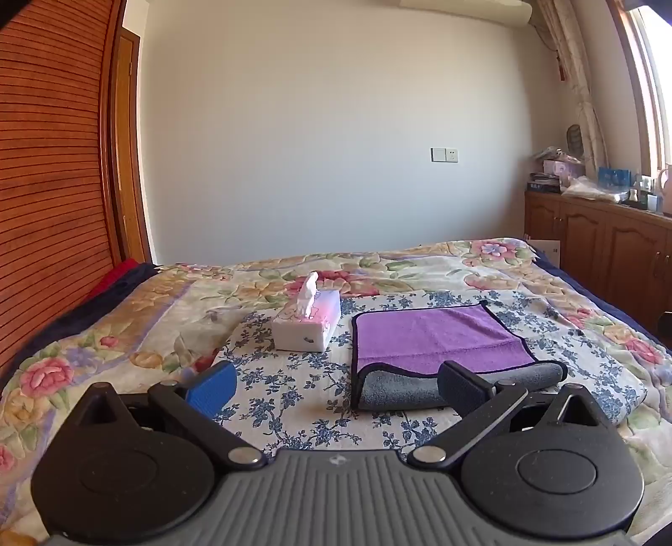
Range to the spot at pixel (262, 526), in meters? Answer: 0.041 m.
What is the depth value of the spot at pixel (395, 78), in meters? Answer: 1.531 m.
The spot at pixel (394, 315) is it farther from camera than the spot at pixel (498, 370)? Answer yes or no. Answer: Yes.
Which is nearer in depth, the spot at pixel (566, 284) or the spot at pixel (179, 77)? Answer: The spot at pixel (566, 284).
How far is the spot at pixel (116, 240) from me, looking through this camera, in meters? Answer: 0.853 m.
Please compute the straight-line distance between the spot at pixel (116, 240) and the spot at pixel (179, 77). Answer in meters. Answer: 1.379 m.
